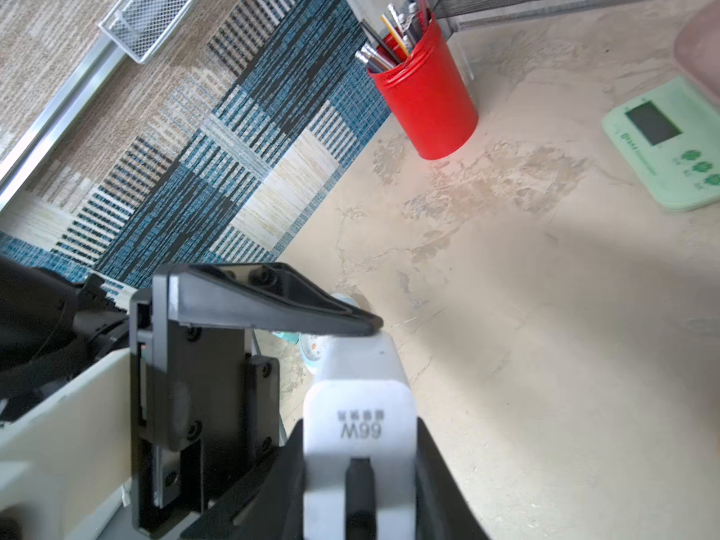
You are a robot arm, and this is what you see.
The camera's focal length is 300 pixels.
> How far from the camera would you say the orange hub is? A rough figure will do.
I'd need a view that shows the orange hub, and this one doesn't.
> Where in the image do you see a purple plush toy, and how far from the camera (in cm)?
I can't find the purple plush toy in this picture.
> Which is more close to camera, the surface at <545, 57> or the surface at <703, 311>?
The surface at <703, 311>.
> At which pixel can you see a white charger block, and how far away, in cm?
<359, 420>, 8 cm
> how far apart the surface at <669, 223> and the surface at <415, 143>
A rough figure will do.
33 cm.
